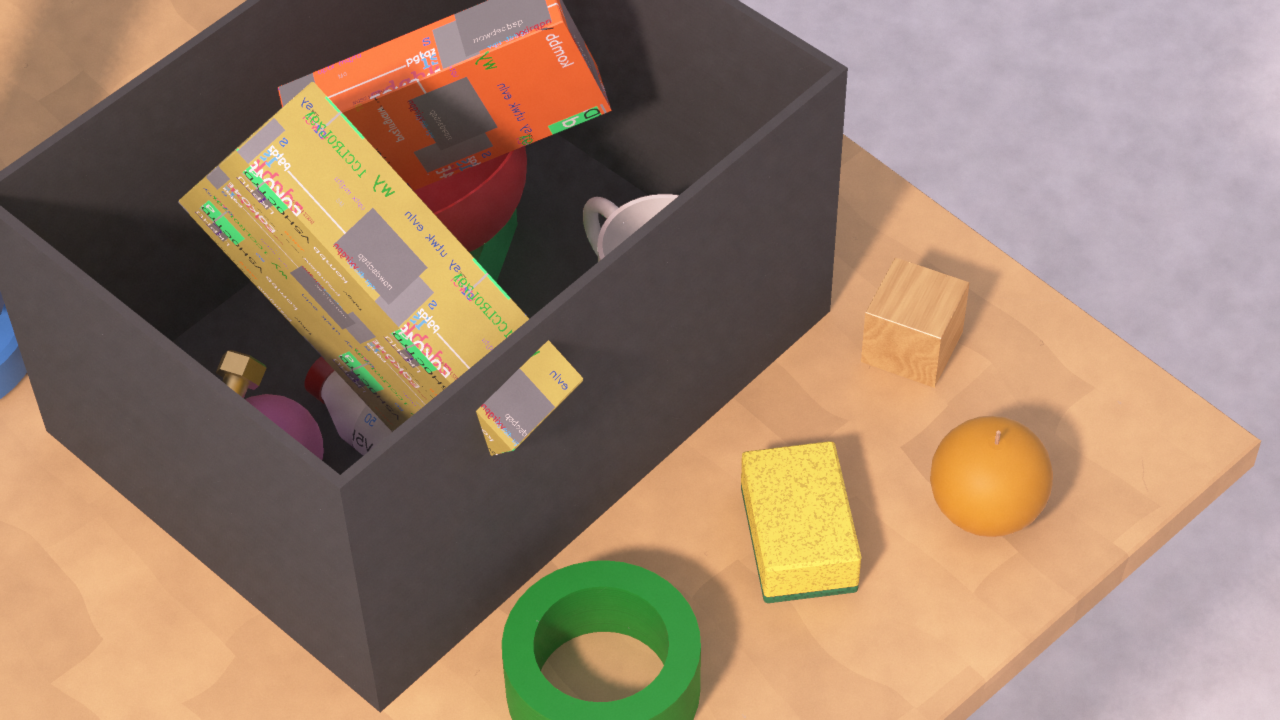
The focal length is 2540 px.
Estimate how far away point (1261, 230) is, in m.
2.78
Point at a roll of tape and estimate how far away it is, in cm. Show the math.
Position in the image: (602, 609)
Edges: (502, 640), (700, 640)
Span in pixels = 700 - 502 = 198 px
Physical span ~ 11.1 cm
Depth = focal length * physical span / span in pixels = 2540 * 11.1 / 198 = 142.4 cm
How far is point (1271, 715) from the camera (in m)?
2.40
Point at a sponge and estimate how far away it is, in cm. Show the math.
Position in the image: (800, 522)
Edges: (785, 447), (815, 596)
Span in pixels = sqrt((815 - 785)**2 + (596 - 447)**2) = 152 px
Physical span ~ 9.2 cm
Depth = focal length * physical span / span in pixels = 2540 * 9.2 / 152 = 153.7 cm
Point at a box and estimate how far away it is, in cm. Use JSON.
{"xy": [369, 271], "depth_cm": 133.0}
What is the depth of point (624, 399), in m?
1.47
